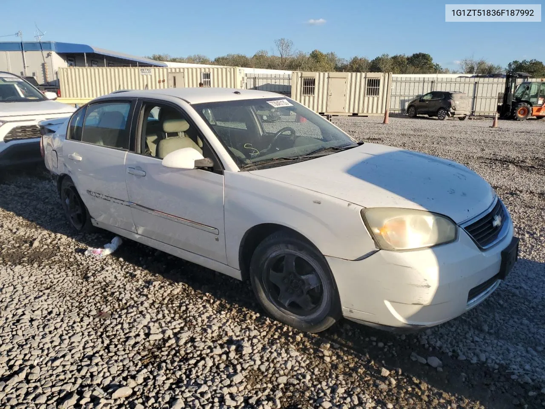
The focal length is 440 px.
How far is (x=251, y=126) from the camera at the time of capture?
391 centimetres

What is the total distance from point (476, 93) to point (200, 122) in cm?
3001

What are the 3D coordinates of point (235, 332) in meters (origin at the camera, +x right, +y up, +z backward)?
(-0.27, -0.92, -3.14)

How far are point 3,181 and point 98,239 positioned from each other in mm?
3950

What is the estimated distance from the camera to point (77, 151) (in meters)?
4.65

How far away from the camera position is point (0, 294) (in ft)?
12.3

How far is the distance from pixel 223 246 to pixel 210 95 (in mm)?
1466

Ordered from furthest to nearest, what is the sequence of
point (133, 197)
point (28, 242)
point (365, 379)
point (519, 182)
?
point (519, 182)
point (28, 242)
point (133, 197)
point (365, 379)

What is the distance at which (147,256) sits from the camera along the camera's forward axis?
457 centimetres

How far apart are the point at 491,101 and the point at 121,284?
30737 millimetres

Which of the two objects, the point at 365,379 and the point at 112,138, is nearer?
the point at 365,379

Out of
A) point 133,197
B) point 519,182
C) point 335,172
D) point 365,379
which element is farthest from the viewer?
point 519,182

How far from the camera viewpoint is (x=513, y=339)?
3.05 m

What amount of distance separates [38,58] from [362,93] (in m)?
22.8

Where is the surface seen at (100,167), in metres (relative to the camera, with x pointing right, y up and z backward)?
(-1.68, 0.36, -4.31)

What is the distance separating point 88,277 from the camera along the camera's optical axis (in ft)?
13.4

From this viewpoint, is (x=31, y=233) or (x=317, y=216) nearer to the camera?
(x=317, y=216)

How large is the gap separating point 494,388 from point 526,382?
213 mm

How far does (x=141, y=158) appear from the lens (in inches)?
153

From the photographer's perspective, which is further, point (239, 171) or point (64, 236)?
point (64, 236)

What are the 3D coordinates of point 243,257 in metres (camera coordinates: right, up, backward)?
(-0.22, -0.40, -3.29)

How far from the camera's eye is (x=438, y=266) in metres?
2.55

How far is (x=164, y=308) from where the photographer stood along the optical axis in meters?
3.50
